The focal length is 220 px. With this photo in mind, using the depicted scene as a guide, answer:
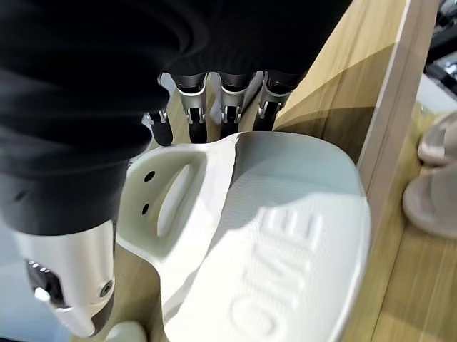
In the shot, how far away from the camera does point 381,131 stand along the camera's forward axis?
0.390 feet

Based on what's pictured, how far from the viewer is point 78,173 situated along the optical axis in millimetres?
54

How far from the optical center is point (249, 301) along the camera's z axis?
0.293 ft

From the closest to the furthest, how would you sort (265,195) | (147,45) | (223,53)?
(147,45)
(223,53)
(265,195)

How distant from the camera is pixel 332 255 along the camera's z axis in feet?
0.28

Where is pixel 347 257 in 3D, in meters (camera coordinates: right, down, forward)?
(0.048, 0.028, 0.084)

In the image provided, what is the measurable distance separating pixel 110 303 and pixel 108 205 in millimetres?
44

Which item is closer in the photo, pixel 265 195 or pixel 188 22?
pixel 188 22

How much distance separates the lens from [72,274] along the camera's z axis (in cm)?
6.5

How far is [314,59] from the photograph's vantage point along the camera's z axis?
0.08m

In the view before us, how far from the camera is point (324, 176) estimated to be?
96mm

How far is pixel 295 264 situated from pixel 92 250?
7.1cm

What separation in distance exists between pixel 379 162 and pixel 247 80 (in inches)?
3.23

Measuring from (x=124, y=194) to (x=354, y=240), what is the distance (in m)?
0.12

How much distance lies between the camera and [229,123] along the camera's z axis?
14.3cm

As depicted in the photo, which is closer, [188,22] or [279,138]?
[188,22]

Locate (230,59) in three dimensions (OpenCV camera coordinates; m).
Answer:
(0.004, -0.039, 0.072)

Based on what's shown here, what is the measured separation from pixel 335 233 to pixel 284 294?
3.0 centimetres

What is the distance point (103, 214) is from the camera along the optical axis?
0.06 metres

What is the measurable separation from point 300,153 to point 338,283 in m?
0.05

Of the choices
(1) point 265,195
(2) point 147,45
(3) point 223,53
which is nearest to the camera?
(2) point 147,45

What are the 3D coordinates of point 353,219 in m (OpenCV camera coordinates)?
(0.052, 0.015, 0.087)
